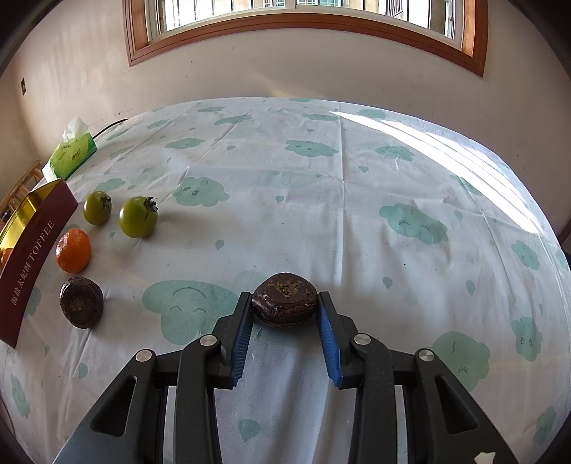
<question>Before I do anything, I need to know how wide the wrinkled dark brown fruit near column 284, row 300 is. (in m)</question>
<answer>0.03 m.</answer>
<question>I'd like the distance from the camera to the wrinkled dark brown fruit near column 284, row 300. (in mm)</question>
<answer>107 mm.</answer>
